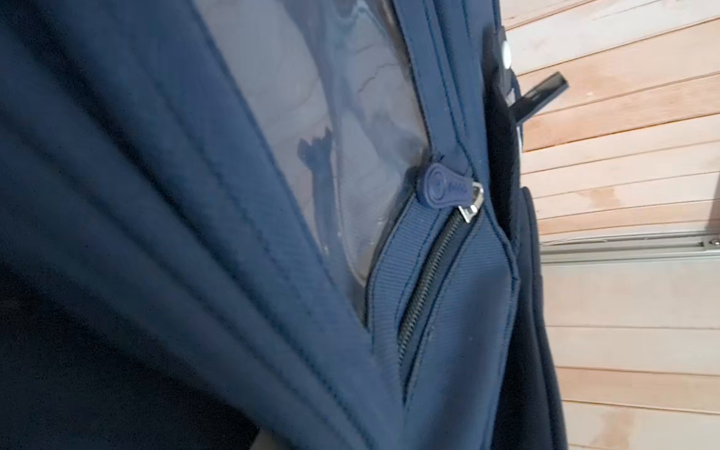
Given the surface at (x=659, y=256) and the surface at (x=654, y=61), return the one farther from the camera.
the surface at (x=659, y=256)

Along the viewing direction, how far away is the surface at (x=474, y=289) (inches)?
5.4 in

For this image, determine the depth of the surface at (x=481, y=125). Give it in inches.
6.7 in

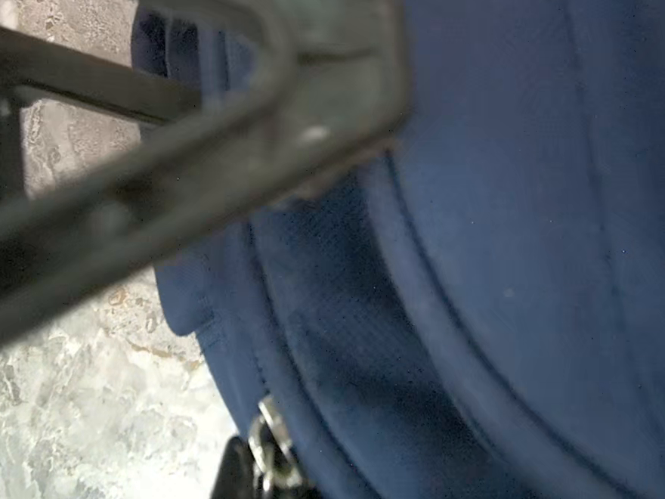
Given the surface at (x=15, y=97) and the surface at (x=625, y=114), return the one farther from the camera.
the surface at (x=15, y=97)

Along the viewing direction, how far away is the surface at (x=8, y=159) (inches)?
3.6 in

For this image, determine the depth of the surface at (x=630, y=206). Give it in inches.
2.7 in

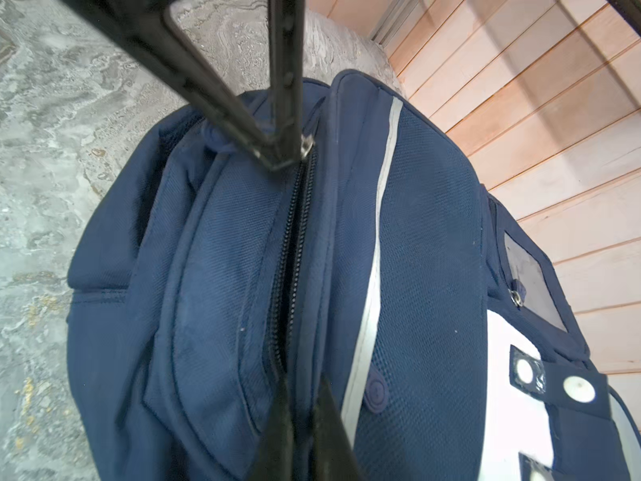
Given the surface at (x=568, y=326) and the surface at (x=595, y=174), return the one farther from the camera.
the surface at (x=595, y=174)

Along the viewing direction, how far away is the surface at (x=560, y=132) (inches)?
16.9 in

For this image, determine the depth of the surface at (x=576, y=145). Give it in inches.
16.4 in

